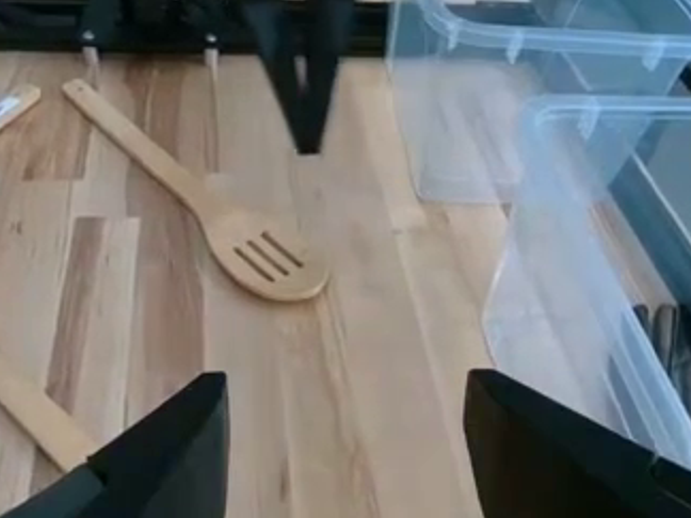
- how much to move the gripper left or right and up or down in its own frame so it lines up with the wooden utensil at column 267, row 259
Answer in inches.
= left: 1.1, then down: 3.8
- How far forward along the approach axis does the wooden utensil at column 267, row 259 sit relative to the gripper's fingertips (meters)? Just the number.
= 0.351
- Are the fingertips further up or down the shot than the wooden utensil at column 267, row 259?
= down
